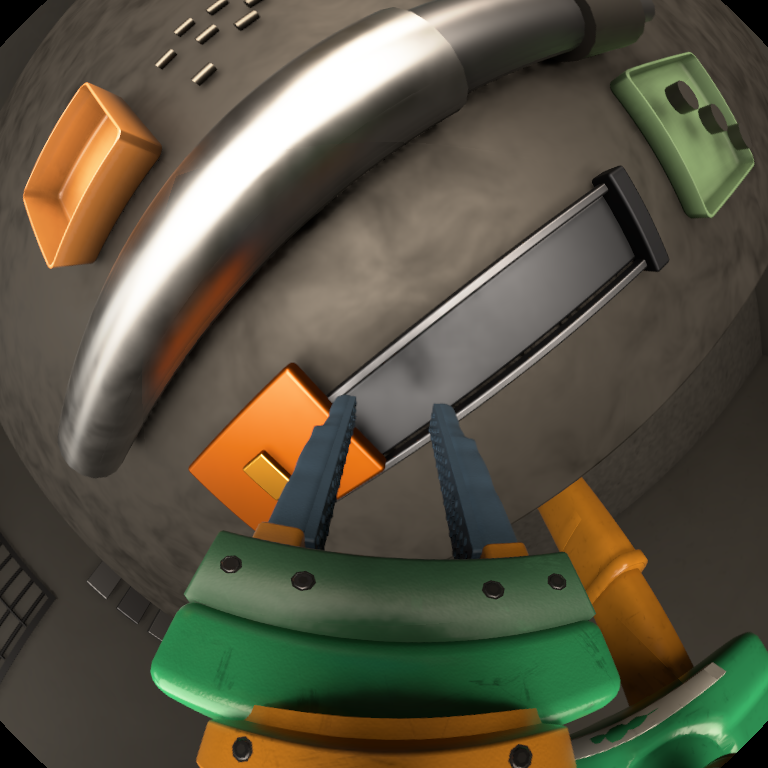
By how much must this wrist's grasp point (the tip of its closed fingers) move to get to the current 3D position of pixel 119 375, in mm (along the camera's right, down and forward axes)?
(-166, -21, -28)

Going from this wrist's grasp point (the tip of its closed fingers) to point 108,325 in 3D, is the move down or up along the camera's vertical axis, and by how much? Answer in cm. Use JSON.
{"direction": "up", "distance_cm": 4.9}

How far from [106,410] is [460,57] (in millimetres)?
296

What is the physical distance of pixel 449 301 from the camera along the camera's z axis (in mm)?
175

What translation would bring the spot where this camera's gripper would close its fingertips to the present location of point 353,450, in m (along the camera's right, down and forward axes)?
(-0.025, 0.028, 0.031)

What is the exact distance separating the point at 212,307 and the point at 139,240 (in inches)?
2.27

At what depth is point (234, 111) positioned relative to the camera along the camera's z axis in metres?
0.090

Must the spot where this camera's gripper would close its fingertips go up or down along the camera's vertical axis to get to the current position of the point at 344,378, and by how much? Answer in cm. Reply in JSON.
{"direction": "up", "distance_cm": 2.0}

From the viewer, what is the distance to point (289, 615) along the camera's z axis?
41mm

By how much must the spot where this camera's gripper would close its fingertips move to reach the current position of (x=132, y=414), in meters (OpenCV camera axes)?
(-0.185, 0.006, 0.000)

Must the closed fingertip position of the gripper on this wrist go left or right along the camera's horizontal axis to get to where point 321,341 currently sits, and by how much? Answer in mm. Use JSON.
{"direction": "left", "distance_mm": 48}

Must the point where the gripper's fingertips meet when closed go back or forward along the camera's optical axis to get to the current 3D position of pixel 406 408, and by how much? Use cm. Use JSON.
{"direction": "forward", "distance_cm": 4.3}

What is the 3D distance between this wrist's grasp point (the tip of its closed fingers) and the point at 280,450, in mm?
89

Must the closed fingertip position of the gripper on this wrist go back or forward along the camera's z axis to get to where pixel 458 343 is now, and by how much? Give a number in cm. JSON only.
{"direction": "forward", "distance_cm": 2.6}

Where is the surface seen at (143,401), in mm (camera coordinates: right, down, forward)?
(-165, 12, 167)

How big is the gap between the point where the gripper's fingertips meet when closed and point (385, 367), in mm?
43

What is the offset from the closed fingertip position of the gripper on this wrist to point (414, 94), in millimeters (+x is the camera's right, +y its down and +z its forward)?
(9, -148, -72)

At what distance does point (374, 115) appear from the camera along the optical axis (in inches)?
3.92

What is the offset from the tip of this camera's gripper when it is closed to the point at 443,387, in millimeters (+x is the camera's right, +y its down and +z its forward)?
(35, -14, 37)

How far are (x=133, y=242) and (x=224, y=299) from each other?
2.52 inches
